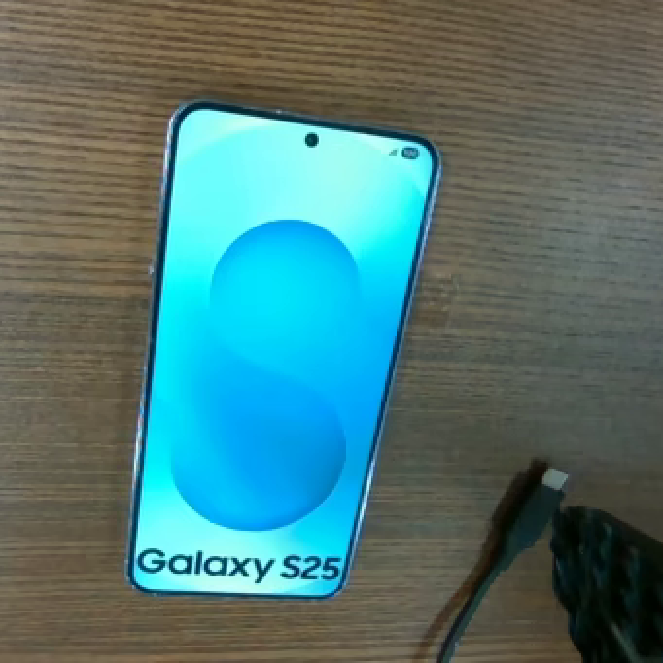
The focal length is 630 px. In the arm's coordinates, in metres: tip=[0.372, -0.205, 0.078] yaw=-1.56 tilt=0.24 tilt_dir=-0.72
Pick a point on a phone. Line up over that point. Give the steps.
Phone: at (282, 362)
Spot straight below the gripper: (222, 355)
Offset right in the image ~ 0.017 m
Offset up in the image ~ -0.003 m
Image right, in the arm's axes = (cos(yaw), sin(yaw)) = (cos(-1.56), sin(-1.56)) = (0.011, -1.000)
Image up, in the arm's axes = (-sin(yaw), cos(yaw)) = (1.000, 0.011)
Move = offset right * image right + offset up * image up = 0.017 * (0.011, -1.000) + (-0.003) * (1.000, 0.011) = (-0.003, -0.017) m
Target = tip + move = (0.372, -0.205) + (-0.003, -0.017) = (0.369, -0.222) m
Distance to move = sqrt((-0.003)**2 + (-0.017)**2) = 0.017 m
Already lined up (within 0.02 m)? 0.017 < 0.02, so yes
